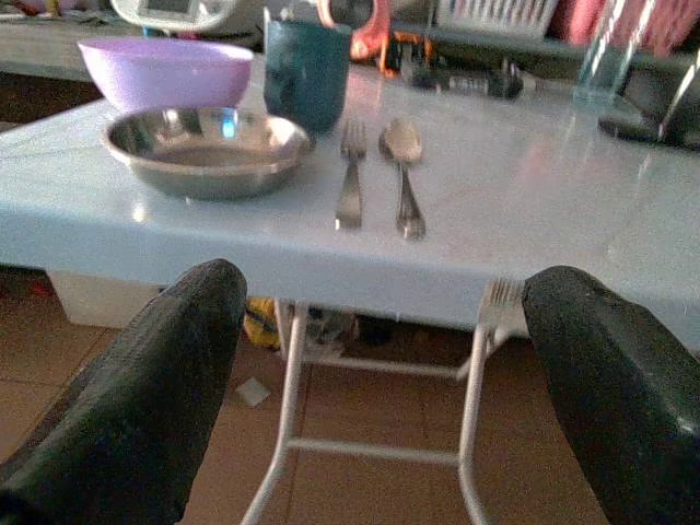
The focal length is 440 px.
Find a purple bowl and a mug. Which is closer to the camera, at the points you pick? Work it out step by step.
Purple bowl: pixel (142, 73), depth ≈ 31.7 cm
Mug: pixel (307, 55), depth ≈ 35.5 cm
Depths: 31.7 < 35.5
Answer: purple bowl
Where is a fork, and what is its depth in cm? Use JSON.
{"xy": [353, 142], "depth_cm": 38.9}
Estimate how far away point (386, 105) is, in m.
0.556
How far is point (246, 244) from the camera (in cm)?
23.0
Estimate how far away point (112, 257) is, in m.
0.238
